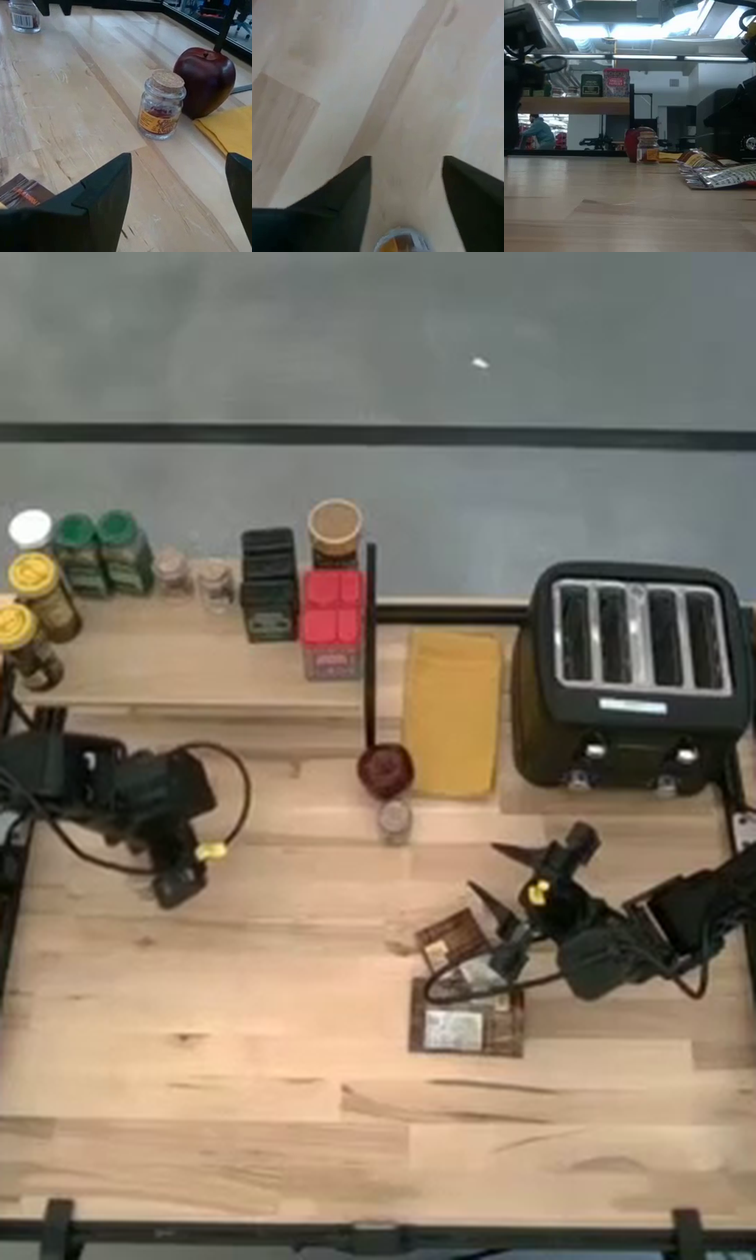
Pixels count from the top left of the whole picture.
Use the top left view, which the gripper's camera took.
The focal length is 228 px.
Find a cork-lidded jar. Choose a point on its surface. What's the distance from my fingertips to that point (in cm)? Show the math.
Where the fingertips would meet: pixel (182, 163), depth: about 10.9 cm
Cork-lidded jar: pixel (161, 104), depth: about 20.5 cm
Forward = object depth - fingertip depth = 20.5 - 10.9 = 9.6 cm
Right of the fingertips: about -1.0 cm
Down from the fingertips: about -3.7 cm
Straight-line distance = sqrt(forward^2 + right^2 + down^2) = sqrt(9.6^2 + (-1.0)^2 + (-3.7)^2) = 10.3 cm
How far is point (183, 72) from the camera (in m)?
0.233
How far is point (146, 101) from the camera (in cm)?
21.2
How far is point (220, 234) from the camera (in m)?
0.165
